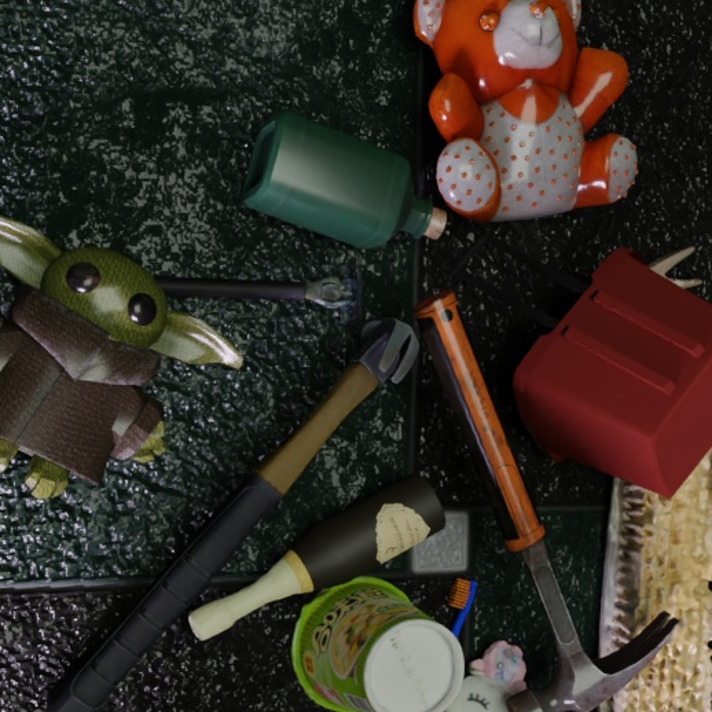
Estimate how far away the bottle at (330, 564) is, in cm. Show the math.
Edge pixels: (189, 627), (436, 497)
Physical size parallel to the image plane ≈ 18.9 cm
Apparent size = sqrt((436 - 189)^2 + (627 - 497)^2) = 279 px
Focal length ≈ 1260 px
Distance from the camera = focal length * physical size / apparent size = 1260 * 18.9 / 279 = 85.4 cm
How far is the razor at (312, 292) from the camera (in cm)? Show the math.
Edge pixels: (165, 292), (362, 292)
Physical size parallel to the image plane ≈ 13.1 cm
Apparent size = 362 - 165 = 197 px
Distance from the camera = focal length * physical size / apparent size = 1260 * 13.1 / 197 = 83.8 cm
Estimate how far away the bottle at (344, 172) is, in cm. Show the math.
Edge pixels: (251, 154), (446, 225)
Physical size parallel to the image plane ≈ 13.8 cm
Apparent size = sqrt((446 - 251)^2 + (225 - 154)^2) = 208 px
Distance from the camera = focal length * physical size / apparent size = 1260 * 13.8 / 208 = 83.6 cm
